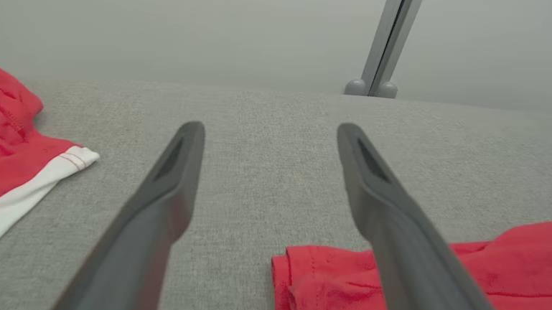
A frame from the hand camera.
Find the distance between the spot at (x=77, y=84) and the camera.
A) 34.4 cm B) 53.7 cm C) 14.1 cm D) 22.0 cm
A
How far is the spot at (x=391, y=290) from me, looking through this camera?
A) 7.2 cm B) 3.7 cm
A
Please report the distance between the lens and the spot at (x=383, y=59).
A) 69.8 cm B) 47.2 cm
A
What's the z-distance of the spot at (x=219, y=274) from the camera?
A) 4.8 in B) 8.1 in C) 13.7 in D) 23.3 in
B
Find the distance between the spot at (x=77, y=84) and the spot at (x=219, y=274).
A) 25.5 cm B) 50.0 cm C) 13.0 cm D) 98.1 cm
A
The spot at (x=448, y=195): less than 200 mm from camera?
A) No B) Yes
A
